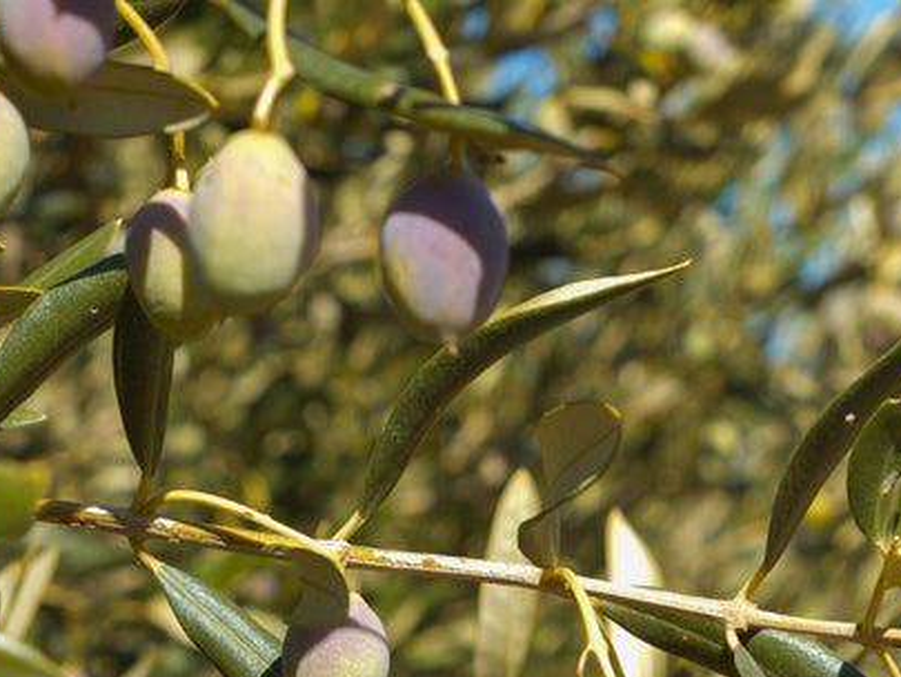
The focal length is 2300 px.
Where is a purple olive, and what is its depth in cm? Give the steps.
Location: (443, 254)
Edges: (439, 341), (448, 170)
Apparent span = √((448 − 439)² + (341 − 170)²) = 171 px
True span ≈ 2.2 cm
Depth = focal length × true span / apparent span = 2300 × 2.2 / 171 = 29.6 cm
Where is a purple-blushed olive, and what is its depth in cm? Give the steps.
Location: (252, 221)
Edges: (248, 312), (259, 130)
Apparent span = √((259 − 248)² + (312 − 130)²) = 182 px
True span ≈ 2.1 cm
Depth = focal length × true span / apparent span = 2300 × 2.1 / 182 = 26.5 cm
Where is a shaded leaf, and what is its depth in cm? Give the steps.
Location: (472, 366)
Edges: (343, 526), (686, 261)
Apparent span = √((686 − 343)² + (526 − 261)²) = 433 px
True span ≈ 6.1 cm
Depth = focal length × true span / apparent span = 2300 × 6.1 / 433 = 32.4 cm
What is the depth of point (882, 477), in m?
0.33
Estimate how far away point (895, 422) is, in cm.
31.9
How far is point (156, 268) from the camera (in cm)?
28.6
